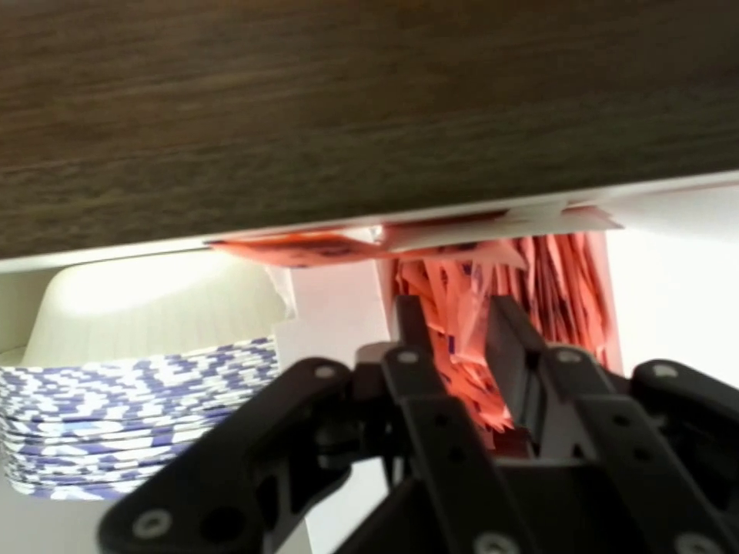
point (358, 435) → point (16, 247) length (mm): 86
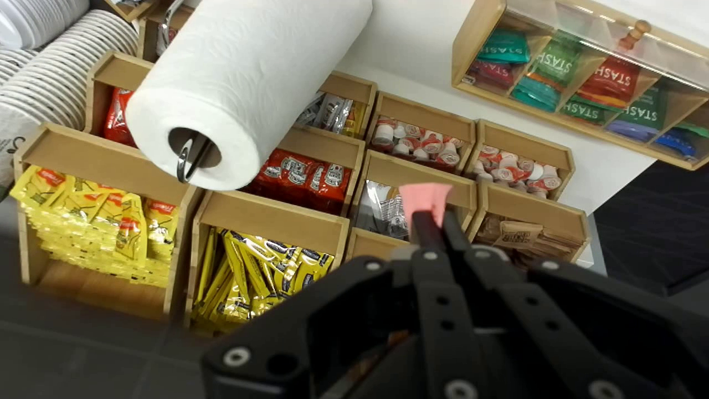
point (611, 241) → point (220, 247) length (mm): 2512
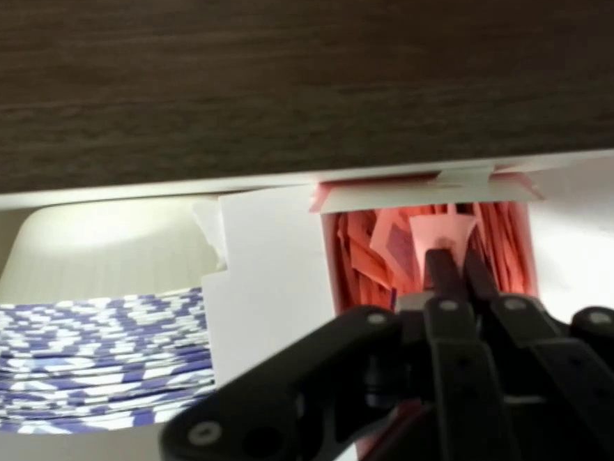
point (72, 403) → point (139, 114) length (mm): 101
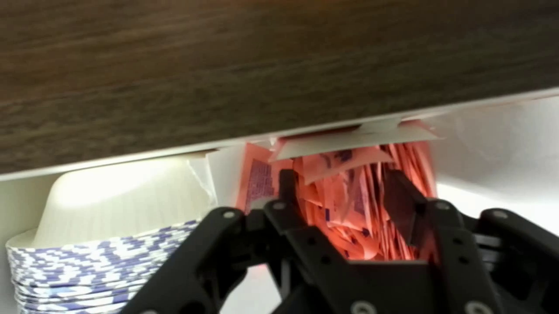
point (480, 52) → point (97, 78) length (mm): 106
